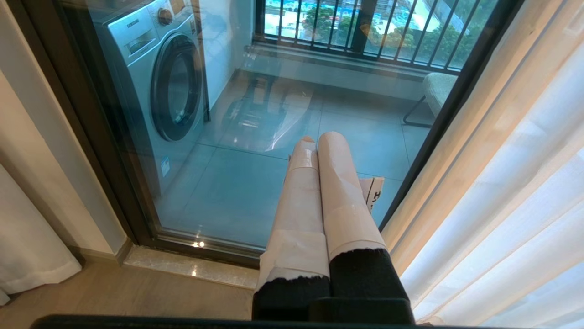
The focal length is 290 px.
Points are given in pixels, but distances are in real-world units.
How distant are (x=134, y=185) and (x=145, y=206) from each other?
5.19 inches

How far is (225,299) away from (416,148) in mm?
930

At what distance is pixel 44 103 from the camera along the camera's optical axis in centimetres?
74.3

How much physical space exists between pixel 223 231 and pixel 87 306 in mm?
563

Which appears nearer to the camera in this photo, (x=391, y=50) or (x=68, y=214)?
(x=391, y=50)

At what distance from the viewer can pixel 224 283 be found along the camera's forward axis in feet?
4.017

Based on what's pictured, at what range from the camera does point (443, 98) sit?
2.189 ft

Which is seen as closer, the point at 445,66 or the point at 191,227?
the point at 445,66

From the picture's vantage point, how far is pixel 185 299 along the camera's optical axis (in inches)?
45.69

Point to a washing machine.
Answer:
(155,82)

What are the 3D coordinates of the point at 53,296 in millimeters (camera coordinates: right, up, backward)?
(-904, -490, -1094)

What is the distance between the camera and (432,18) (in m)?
0.560

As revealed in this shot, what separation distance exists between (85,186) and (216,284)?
0.619 metres

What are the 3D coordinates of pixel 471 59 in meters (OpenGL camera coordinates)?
(0.366, 0.219, -0.594)

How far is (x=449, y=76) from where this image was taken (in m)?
0.633

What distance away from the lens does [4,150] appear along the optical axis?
0.805 m

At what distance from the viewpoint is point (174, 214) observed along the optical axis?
1.174m
